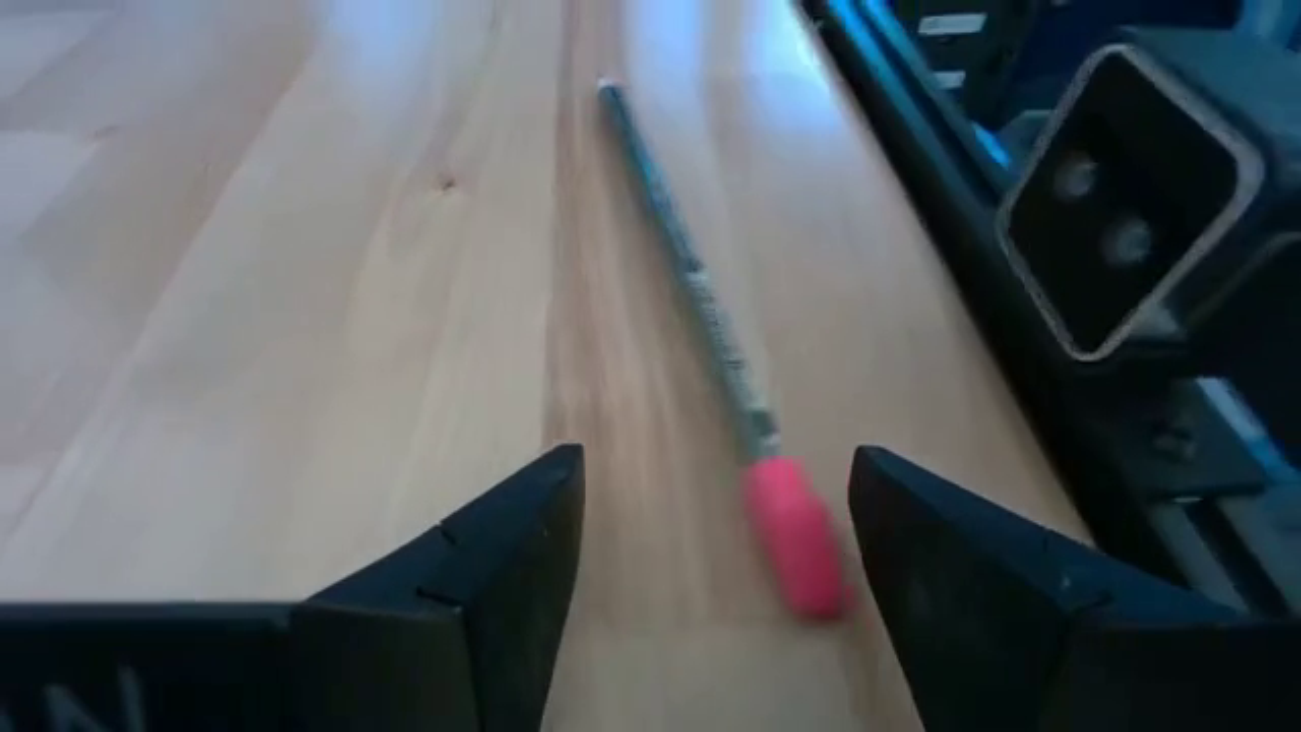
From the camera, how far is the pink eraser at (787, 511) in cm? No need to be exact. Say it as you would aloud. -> eleven centimetres
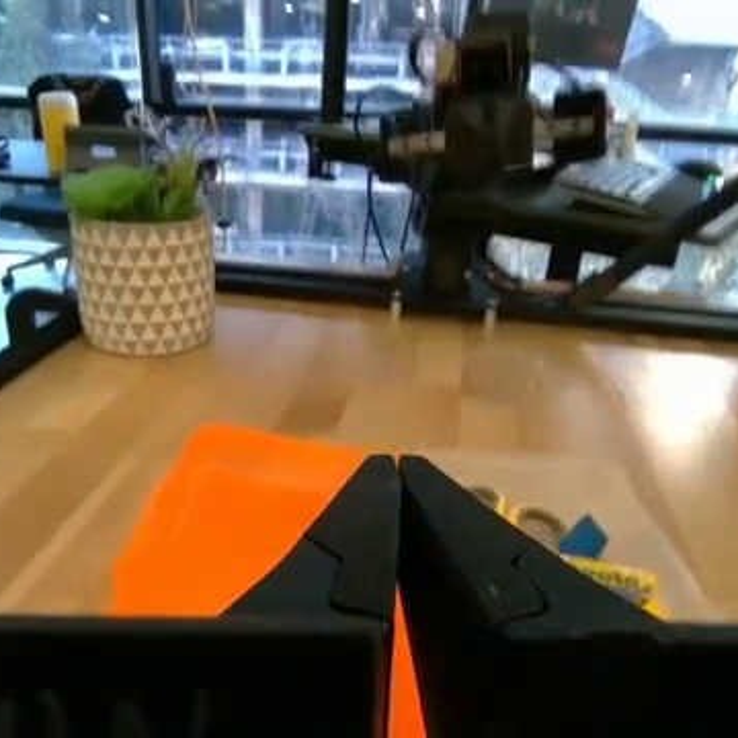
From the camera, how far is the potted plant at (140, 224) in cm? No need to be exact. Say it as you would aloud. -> fifty-eight centimetres
